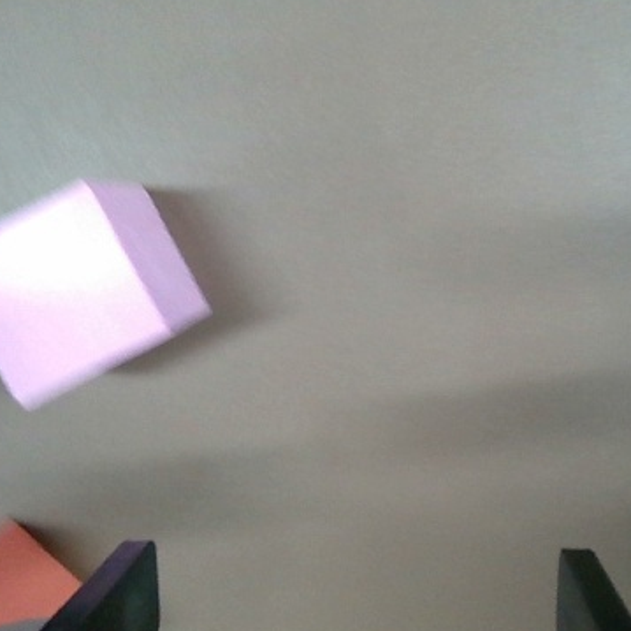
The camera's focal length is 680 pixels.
How far off is the orange block near (6, 580) from the hand's fingertips?
(A) 8.5 cm
(B) 13.2 cm
(C) 20.5 cm
-> (C)
how much do we shift the wrist sideways to center the fingers on the pink block near (72, 283)
(A) left by 10.5 cm
(B) right by 10.5 cm
-> (A)
How far ahead of the fingertips is the pink block near (72, 283), measured along the gripper's pointing direction?
(A) 3.9 cm
(B) 8.0 cm
-> (B)
